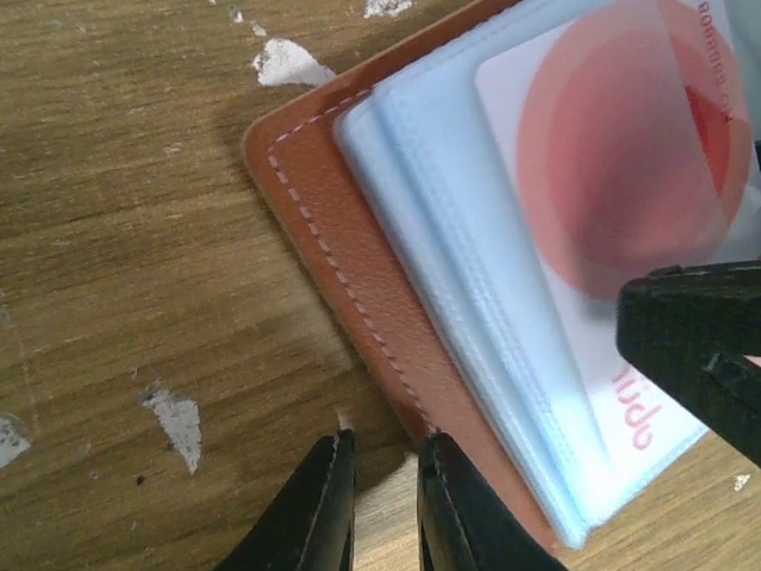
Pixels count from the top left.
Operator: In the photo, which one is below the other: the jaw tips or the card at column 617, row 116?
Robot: the jaw tips
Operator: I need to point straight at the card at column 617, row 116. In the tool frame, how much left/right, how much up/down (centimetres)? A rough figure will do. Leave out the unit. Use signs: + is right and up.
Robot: 4, 6
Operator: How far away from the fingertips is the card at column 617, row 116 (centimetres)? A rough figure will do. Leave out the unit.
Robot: 7
